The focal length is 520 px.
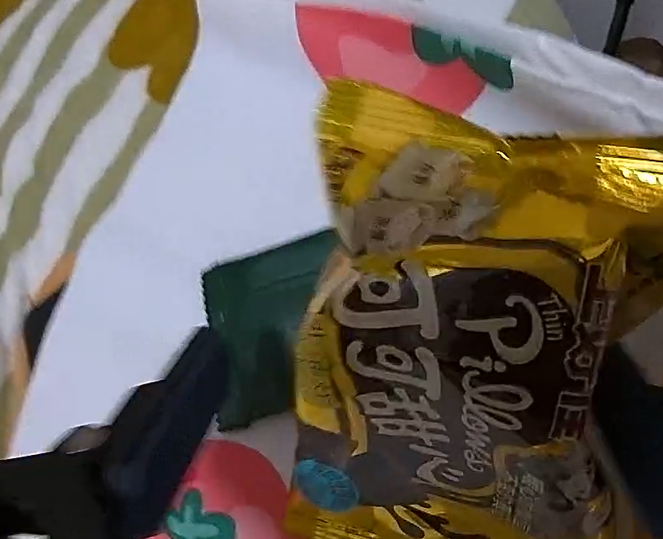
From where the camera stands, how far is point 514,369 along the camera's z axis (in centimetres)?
6.9

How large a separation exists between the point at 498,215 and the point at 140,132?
440 millimetres

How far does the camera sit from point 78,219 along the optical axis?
0.43 meters

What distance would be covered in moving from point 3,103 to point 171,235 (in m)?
0.61

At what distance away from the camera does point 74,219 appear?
0.44 m

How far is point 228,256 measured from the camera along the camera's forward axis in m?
0.14

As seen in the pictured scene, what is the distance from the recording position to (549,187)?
6.2 centimetres

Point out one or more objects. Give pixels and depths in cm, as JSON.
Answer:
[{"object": "gold snack packet", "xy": [476, 358], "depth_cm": 7.1}, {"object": "dark green packet", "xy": [261, 324], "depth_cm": 11.9}]

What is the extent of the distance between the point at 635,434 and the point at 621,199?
0.04m

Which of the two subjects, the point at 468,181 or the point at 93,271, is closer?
the point at 468,181

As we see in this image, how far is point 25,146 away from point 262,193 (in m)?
0.52

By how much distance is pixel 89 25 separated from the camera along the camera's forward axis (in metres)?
0.55

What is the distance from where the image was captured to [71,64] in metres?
0.53

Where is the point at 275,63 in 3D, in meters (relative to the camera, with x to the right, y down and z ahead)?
(-0.018, -0.060, 0.145)

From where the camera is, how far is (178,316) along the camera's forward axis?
0.14 meters

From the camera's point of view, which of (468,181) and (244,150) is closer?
(468,181)

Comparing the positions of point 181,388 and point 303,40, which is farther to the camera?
point 303,40

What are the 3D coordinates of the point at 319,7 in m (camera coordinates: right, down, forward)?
(-0.005, -0.071, 0.129)
